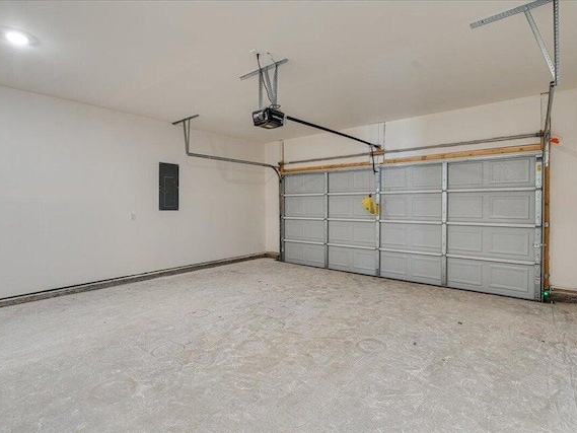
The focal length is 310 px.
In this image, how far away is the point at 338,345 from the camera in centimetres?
275

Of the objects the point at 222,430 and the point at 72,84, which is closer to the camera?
the point at 222,430

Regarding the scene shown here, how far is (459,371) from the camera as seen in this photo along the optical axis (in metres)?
2.27

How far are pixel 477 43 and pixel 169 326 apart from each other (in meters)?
3.99

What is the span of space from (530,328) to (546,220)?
5.49 feet

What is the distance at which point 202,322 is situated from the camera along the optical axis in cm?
332

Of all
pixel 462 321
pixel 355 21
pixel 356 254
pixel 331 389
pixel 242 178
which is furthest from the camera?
pixel 242 178

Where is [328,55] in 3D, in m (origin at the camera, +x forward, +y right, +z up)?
(3.04, 0.39, 1.56)

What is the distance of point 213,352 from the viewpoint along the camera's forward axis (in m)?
2.64

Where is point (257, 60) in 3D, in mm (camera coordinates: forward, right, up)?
(3149, -312, 1562)

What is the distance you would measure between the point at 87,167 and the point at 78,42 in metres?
2.24

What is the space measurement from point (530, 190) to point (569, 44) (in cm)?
190

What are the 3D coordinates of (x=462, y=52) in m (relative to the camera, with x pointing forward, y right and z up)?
(2.95, 1.67, 1.57)

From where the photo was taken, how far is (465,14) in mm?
2378

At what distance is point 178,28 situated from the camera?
8.55 feet

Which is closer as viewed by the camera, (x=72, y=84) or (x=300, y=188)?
(x=72, y=84)

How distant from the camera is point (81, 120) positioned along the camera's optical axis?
4.55 meters

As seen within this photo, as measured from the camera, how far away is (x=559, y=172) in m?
3.92

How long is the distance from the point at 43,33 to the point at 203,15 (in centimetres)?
144

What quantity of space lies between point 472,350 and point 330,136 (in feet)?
15.1

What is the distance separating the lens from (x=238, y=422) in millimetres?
1787

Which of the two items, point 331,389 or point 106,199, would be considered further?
point 106,199

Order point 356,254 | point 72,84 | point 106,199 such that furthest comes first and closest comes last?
point 356,254, point 106,199, point 72,84
